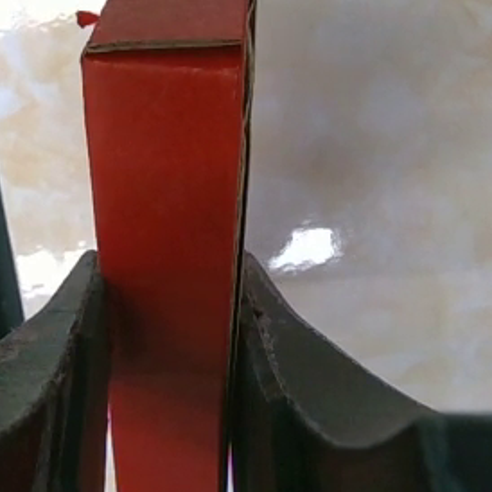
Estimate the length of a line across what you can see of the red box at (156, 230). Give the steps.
Actual size ≈ 2.4 cm
Edge pixels: (95, 228), (240, 235)
Size in pixels = √((240 - 95)² + (235 - 228)²) = 145 px
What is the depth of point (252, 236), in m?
0.246
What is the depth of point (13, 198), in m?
0.252
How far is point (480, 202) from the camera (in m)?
0.235
